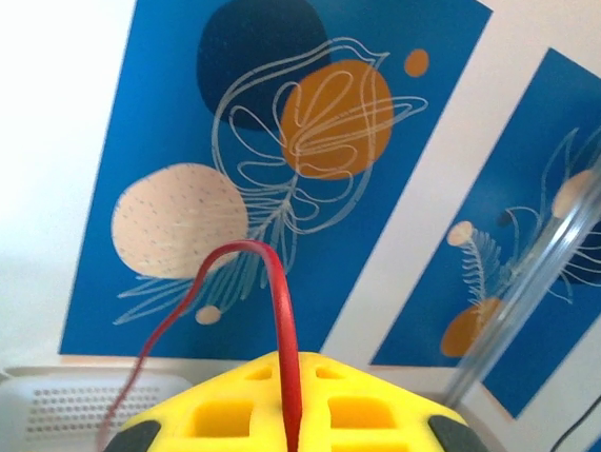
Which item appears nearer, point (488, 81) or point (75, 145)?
point (75, 145)

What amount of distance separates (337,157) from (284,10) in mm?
195

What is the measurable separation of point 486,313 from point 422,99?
515 mm

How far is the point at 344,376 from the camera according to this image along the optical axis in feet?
0.261

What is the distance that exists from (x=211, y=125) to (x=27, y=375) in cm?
41.8

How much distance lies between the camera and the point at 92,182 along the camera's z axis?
0.462 meters

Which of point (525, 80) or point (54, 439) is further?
point (525, 80)

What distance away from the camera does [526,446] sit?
81.4 cm

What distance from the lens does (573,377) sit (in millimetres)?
768

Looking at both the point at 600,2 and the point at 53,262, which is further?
the point at 600,2

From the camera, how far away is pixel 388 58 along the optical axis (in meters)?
0.520

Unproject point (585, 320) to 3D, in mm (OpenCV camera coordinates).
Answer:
(520, 172, 765)

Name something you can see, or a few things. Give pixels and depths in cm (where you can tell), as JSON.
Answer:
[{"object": "red wire", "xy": [284, 316]}, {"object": "white basket", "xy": [25, 411], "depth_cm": 53.4}]

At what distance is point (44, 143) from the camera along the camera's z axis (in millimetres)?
425

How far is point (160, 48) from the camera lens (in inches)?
16.63

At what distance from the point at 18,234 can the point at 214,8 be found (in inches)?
13.10

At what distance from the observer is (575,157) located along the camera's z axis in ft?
2.404

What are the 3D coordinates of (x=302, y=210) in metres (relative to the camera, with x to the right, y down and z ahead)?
(0.003, -0.022, 0.583)
